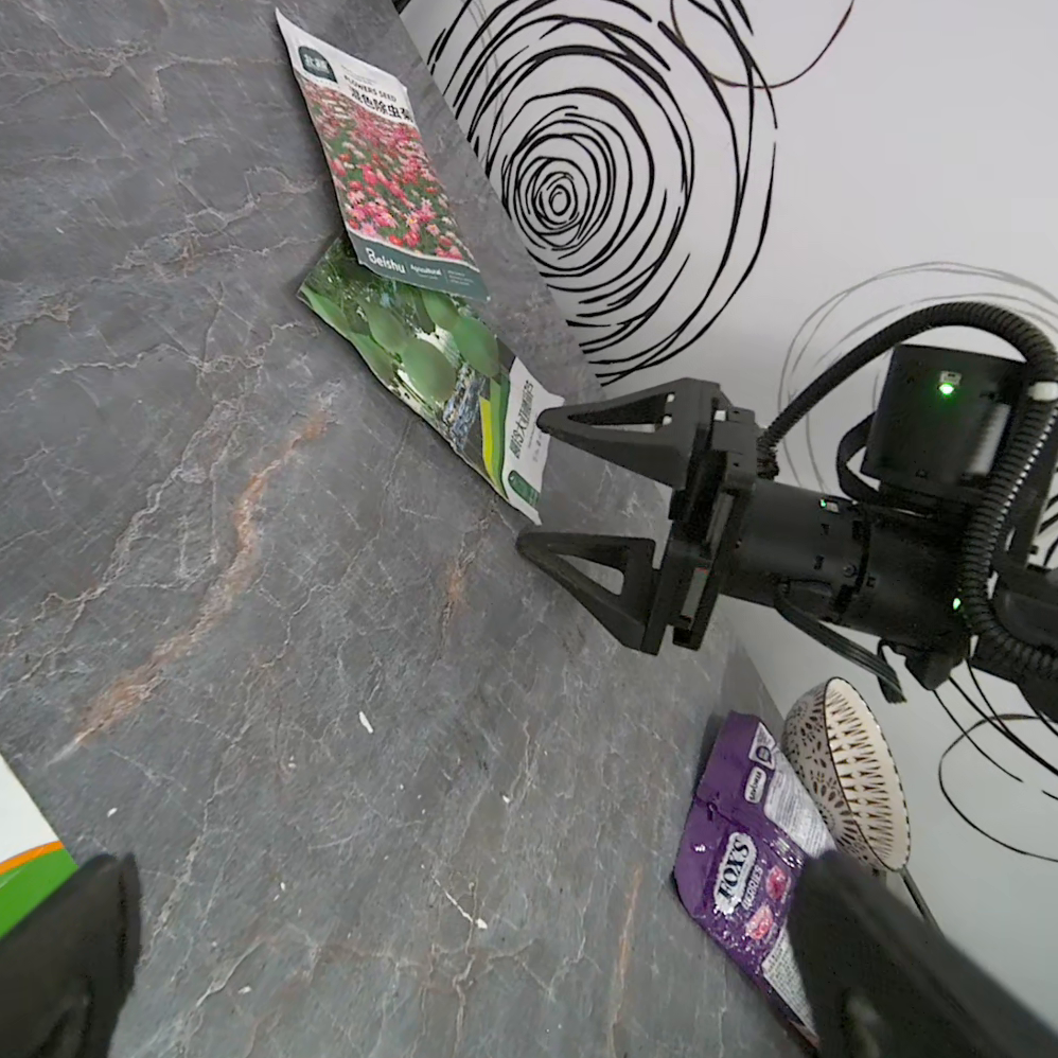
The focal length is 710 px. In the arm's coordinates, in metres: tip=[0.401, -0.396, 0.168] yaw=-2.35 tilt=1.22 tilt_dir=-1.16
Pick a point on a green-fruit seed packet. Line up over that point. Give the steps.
Green-fruit seed packet: pixel (422, 353)
Going straight down, the gripper lands at: (40, 923)
Error right in the image ≈ 0.120 m
Error up in the image ≈ 0.261 m
Image right, in the arm's axes = (cos(yaw), sin(yaw)) = (cos(-2.35), sin(-2.35)) = (-0.703, -0.711)
Image up, in the arm's axes = (-sin(yaw), cos(yaw)) = (0.711, -0.703)
Move = error right · image right + error up · image up = 0.120 · (-0.703, -0.711) + 0.261 · (0.711, -0.703) = (0.101, -0.269) m
New position = tip + move = (0.401, -0.396) + (0.101, -0.269) = (0.502, -0.665) m
Distance to move = √(0.101² + (-0.269)²) = 0.287 m
Lined up before moving (within 0.02 m)? 0.287 ≥ 0.02, so no
